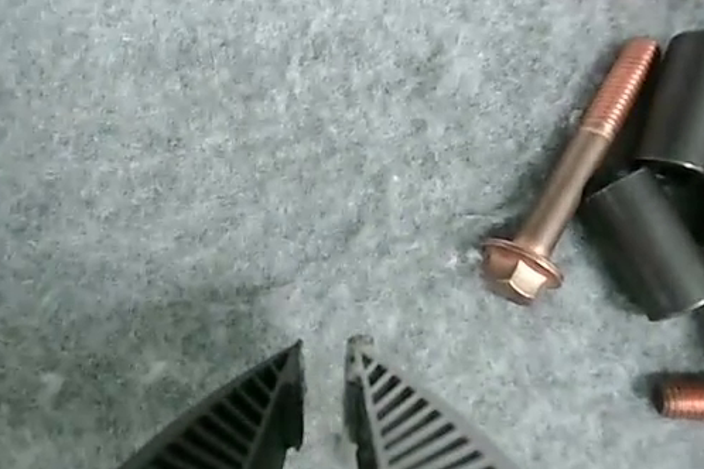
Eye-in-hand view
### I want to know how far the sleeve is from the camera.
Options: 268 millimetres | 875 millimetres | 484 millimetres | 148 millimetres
148 millimetres

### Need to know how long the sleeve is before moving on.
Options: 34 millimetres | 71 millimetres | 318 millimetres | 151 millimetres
34 millimetres

